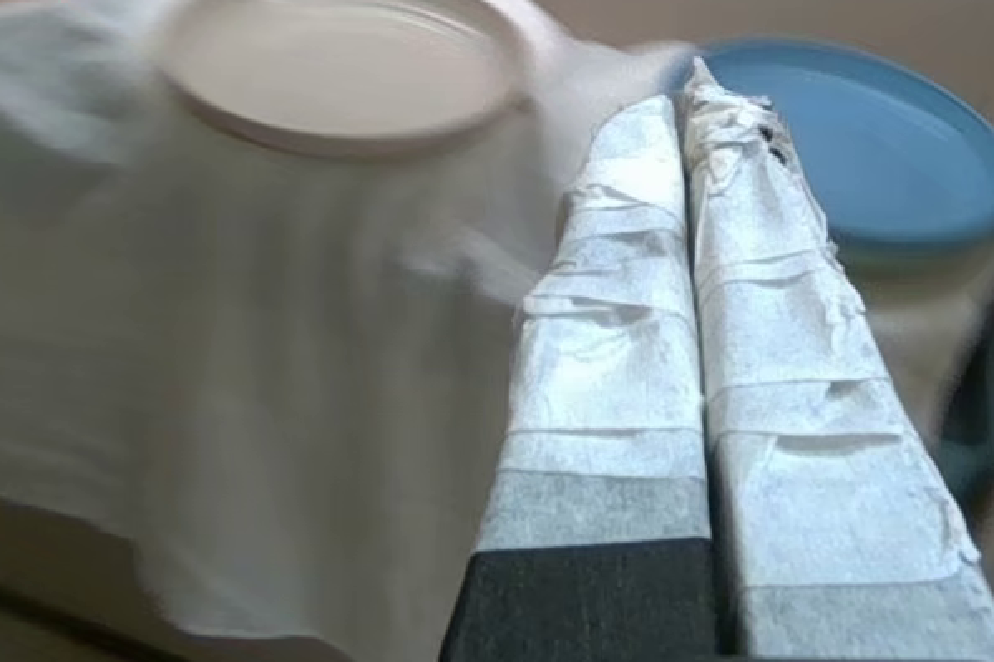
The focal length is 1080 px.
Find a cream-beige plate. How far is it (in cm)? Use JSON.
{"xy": [349, 62], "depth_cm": 59.7}
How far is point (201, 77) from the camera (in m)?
0.563
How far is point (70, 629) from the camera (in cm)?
78.6
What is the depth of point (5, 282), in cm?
55.3
